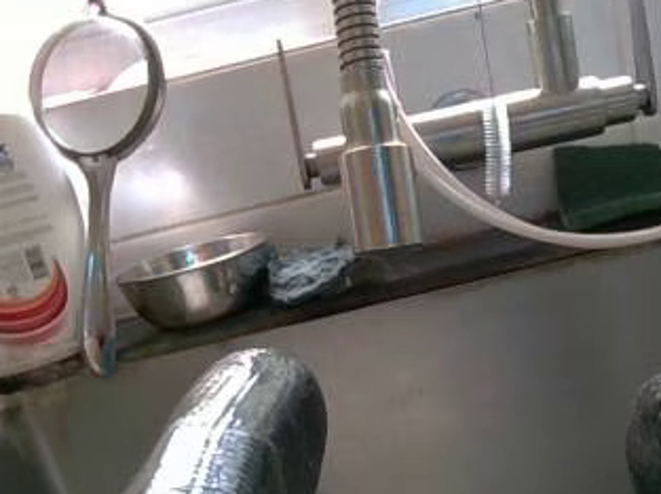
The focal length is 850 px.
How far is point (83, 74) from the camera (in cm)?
45.8
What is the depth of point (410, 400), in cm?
46.4
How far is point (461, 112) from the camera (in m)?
0.43
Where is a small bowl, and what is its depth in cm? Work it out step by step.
Location: (203, 281)
Opposite edges: (132, 305), (268, 260)
Size in the image = √((268 − 132)² + (305 − 260)²) = 143 px
Actual size ≈ 7.6 cm
Depth = focal length × actual size ÷ size in the image = 850 × 7.6 ÷ 143 = 45.2 cm
